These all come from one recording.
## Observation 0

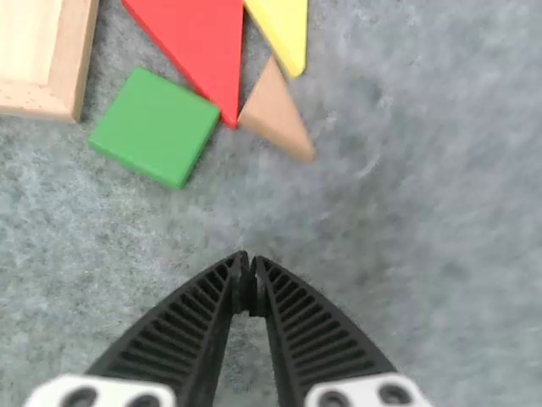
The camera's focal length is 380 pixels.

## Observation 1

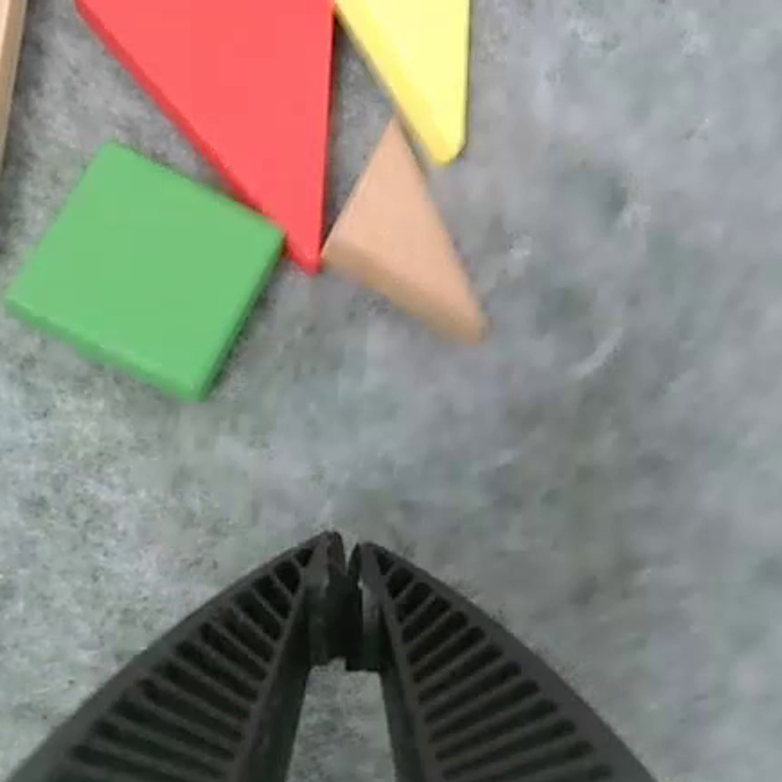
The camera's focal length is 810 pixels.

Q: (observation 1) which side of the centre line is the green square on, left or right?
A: Left.
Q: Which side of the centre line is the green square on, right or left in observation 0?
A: Left.
